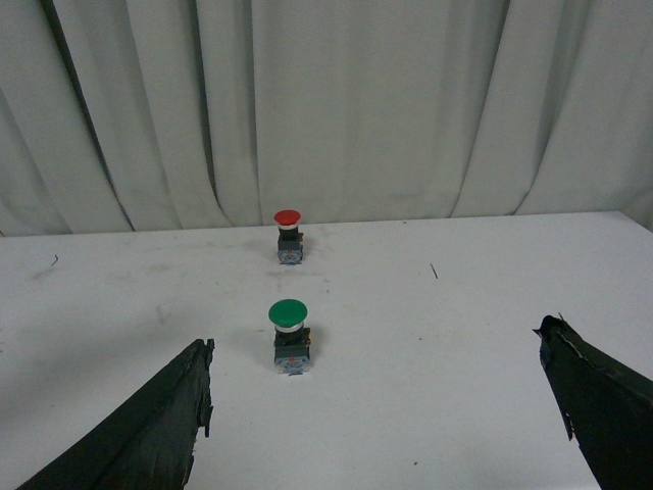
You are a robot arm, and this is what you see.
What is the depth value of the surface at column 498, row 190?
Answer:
~26.9 inches
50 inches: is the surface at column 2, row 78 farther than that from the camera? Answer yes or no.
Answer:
no
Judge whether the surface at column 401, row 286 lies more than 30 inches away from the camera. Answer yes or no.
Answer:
no
